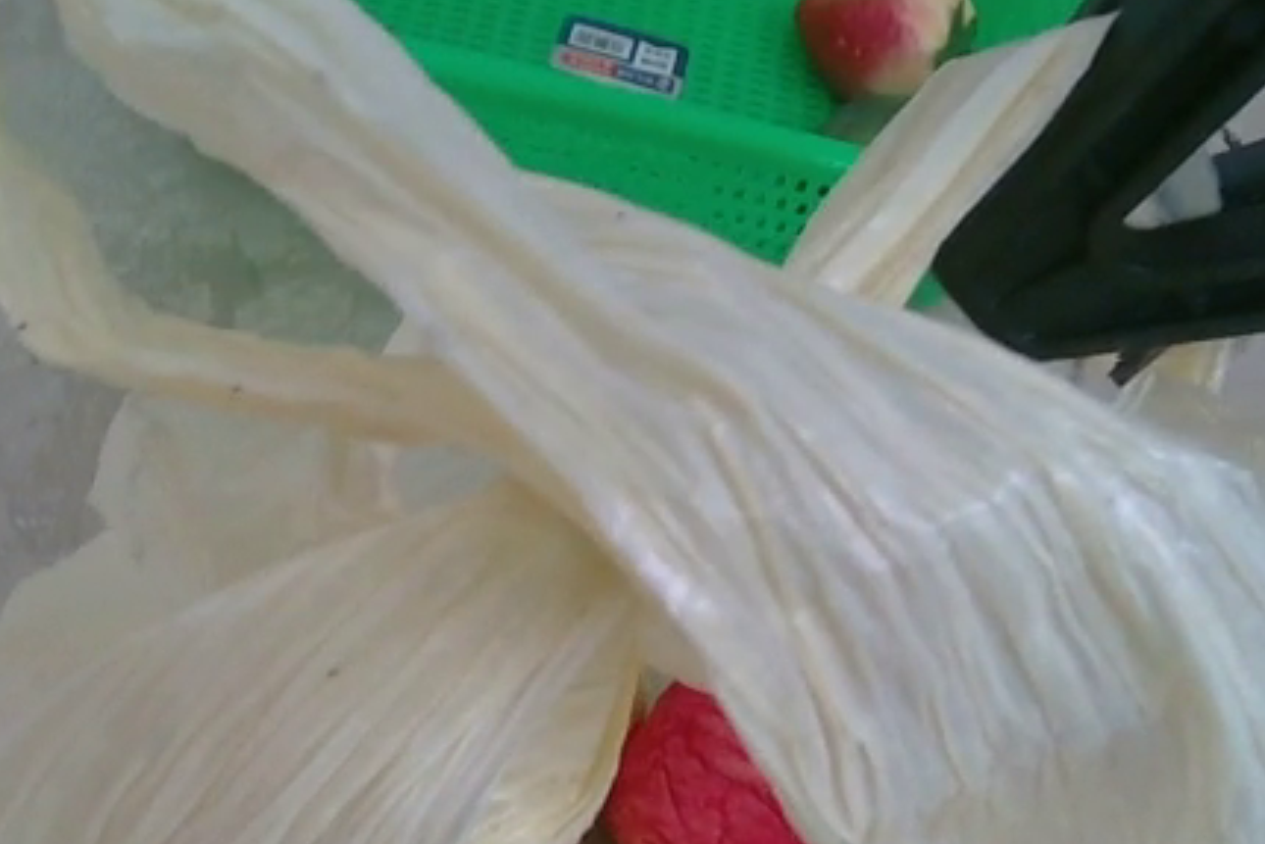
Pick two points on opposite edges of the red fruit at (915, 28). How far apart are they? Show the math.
Actual size: about 6.4 cm
Edges: (811, 55), (974, 14)
Apparent size = sqrt((974 - 811)^2 + (55 - 14)^2) = 168 px
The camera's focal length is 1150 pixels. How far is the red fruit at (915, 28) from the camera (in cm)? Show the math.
Distance from the camera = focal length * actual size / apparent size = 1150 * 6.4 / 168 = 43.8 cm
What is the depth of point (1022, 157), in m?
0.095
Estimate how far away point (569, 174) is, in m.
0.387
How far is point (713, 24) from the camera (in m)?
0.497
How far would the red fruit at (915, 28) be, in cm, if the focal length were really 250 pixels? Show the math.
Distance from the camera = focal length * actual size / apparent size = 250 * 6.4 / 168 = 9.5 cm
